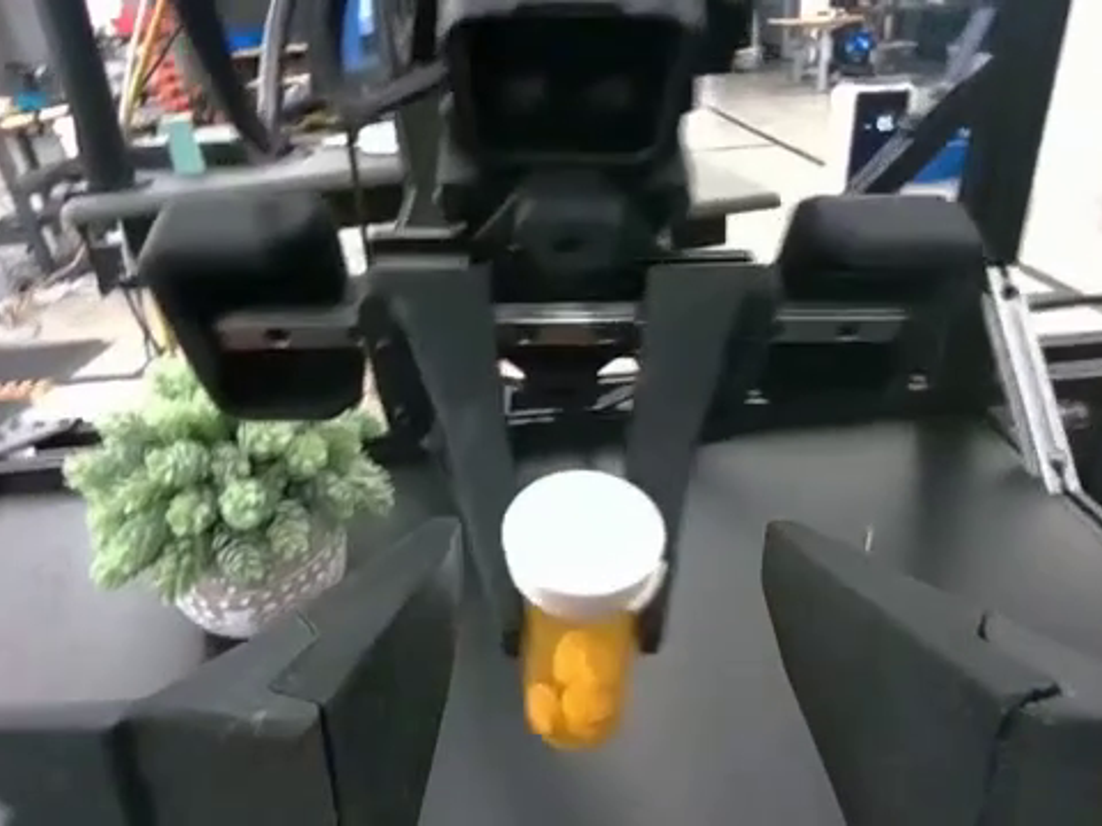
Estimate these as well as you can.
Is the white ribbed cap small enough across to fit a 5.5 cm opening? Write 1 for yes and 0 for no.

1

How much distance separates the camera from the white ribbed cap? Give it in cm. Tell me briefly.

Estimated at 12.4 cm.

